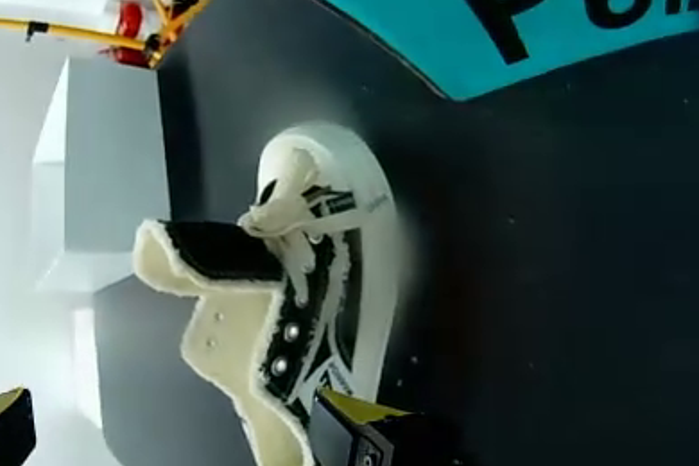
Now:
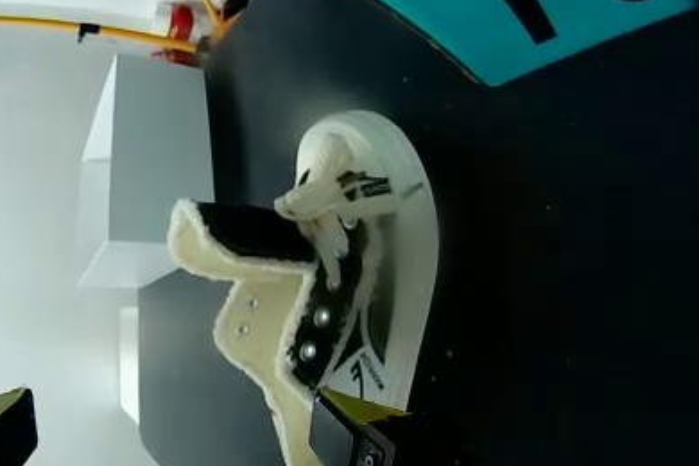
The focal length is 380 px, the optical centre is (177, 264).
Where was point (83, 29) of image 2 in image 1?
[31, 28]
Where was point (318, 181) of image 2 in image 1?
[284, 198]
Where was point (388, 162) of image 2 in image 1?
[352, 176]
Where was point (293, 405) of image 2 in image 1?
[263, 414]
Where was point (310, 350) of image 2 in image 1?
[282, 365]
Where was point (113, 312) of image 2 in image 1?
[67, 315]
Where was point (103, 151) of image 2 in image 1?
[56, 154]
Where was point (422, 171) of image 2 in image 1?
[385, 183]
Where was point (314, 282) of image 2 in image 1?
[283, 299]
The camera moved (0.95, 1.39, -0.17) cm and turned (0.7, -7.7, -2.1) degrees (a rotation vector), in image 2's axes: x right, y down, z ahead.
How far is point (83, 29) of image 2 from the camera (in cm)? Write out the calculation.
Same point in image 1: (31, 28)
Lens distortion: too large to triangulate
Depth ≈ 123.2 cm
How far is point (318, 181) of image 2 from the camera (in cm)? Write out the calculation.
Same point in image 1: (284, 198)
Lens distortion: too large to triangulate
Depth ≈ 19.1 cm
